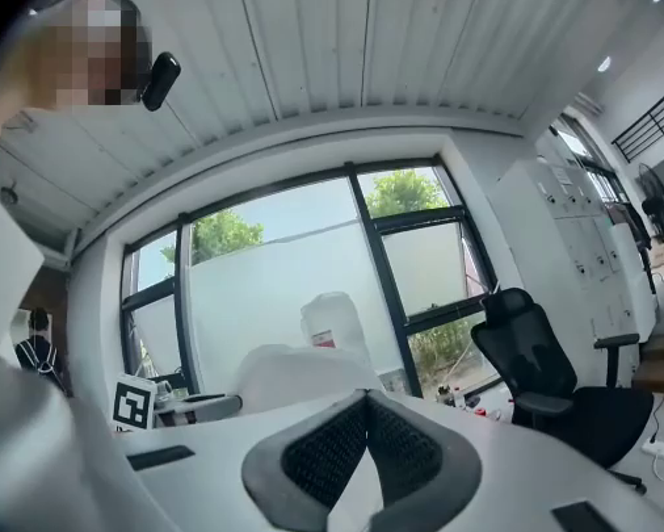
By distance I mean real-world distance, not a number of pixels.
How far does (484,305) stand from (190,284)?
2.248 metres

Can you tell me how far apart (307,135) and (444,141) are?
4.113ft

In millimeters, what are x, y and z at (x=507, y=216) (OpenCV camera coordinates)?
(1217, -400, 1072)

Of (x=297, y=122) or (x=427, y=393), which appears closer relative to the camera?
(x=427, y=393)

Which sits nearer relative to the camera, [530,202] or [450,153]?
[530,202]

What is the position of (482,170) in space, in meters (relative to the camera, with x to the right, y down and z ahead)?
(1.242, -0.876, 1.342)

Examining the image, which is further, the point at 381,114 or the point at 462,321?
the point at 381,114

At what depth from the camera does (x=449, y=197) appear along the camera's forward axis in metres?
1.652

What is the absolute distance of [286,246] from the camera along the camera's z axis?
5.360 feet

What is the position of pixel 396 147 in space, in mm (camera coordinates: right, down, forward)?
(557, -1106, 1648)

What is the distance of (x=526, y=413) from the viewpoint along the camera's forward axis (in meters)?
0.468

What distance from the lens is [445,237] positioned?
5.181ft

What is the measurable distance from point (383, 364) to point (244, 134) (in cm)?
212.8

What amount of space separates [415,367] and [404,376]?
0.099 metres

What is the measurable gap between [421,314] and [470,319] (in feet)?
1.599

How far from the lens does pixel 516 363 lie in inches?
25.44

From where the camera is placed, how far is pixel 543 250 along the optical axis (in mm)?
804

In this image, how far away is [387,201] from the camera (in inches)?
66.51

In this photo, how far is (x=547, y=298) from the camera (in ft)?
2.603

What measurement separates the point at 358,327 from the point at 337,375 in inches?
24.55

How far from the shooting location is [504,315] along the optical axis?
81.6 centimetres

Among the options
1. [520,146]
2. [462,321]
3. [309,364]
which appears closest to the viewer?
[309,364]

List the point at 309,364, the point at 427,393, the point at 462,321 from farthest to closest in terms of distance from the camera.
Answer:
the point at 462,321
the point at 427,393
the point at 309,364
